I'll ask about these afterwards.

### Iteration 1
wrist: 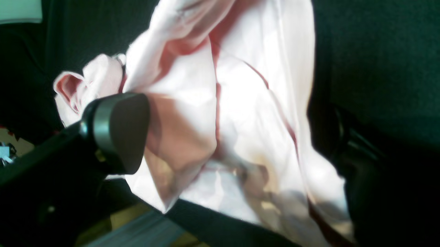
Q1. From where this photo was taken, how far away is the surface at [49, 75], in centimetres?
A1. 48.9

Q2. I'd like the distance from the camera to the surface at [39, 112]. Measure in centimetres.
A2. 61.5

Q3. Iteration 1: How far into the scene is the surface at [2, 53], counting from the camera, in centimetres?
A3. 50.9

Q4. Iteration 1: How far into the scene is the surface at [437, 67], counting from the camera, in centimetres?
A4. 7.5


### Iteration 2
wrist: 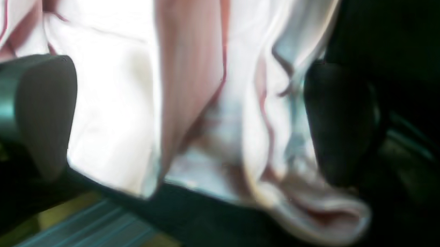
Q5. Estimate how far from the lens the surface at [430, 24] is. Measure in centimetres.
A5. 9.1

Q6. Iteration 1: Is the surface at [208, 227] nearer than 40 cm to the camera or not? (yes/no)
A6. yes

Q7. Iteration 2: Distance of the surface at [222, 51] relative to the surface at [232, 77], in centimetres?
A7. 1.1

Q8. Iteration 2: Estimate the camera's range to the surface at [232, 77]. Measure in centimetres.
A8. 11.2

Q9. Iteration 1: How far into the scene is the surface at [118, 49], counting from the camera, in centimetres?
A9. 23.2

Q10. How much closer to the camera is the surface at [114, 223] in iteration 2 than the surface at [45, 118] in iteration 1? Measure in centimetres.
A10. 25.8

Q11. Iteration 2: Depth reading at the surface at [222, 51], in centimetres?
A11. 11.2

